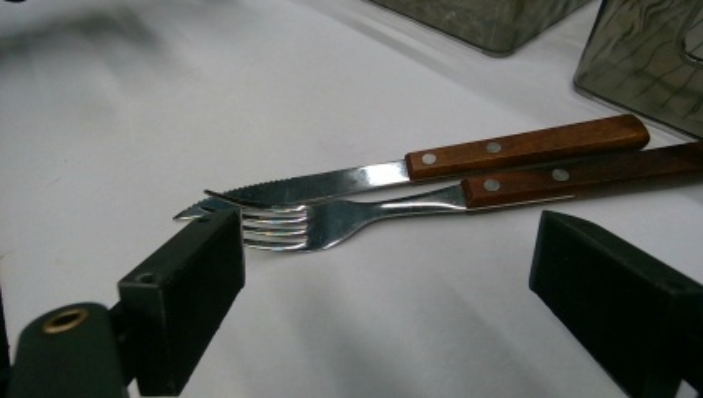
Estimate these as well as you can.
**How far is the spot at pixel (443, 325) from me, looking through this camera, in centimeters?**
~11.9 centimeters.

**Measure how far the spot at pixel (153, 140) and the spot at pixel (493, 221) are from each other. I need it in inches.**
~7.3 inches.

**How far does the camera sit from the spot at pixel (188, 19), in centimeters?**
~30.1 centimeters.

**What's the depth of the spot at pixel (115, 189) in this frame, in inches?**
~7.2 inches.

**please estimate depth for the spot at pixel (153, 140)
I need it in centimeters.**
~20.4 centimeters.

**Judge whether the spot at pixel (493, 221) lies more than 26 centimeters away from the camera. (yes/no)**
No.

